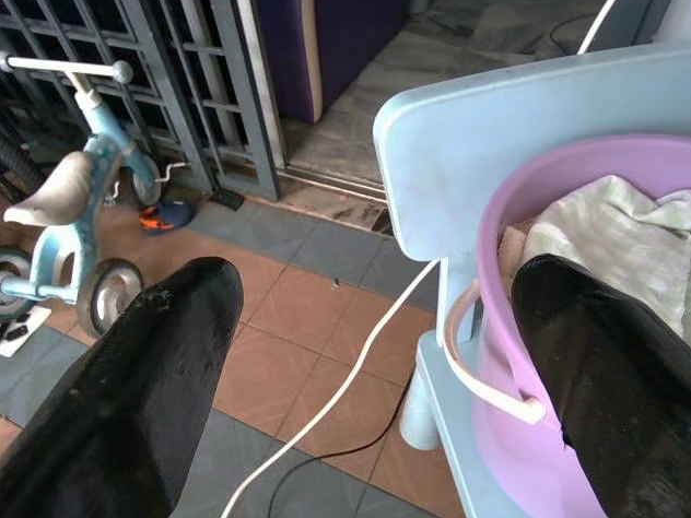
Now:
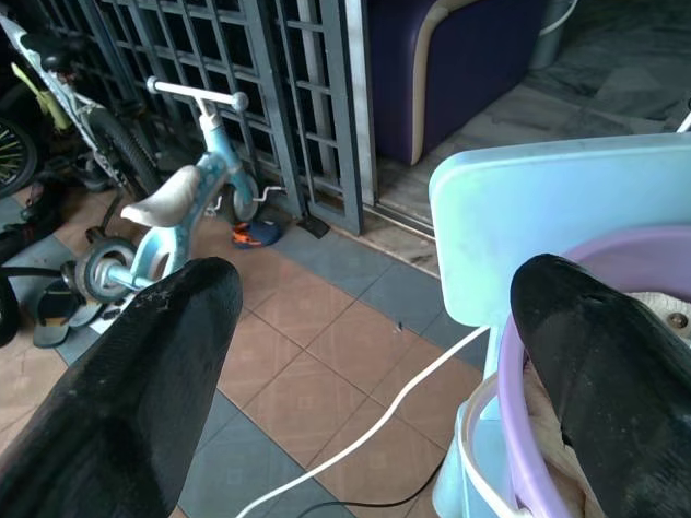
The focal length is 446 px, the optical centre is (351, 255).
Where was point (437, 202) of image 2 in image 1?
[386, 146]
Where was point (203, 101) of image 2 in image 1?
[76, 75]
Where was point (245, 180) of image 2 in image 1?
[142, 161]
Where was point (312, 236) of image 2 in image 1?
[227, 209]
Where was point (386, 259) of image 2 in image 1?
[309, 220]
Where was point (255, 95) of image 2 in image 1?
[136, 64]
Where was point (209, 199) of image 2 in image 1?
[106, 187]
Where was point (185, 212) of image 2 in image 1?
[82, 205]
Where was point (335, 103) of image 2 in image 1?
[231, 63]
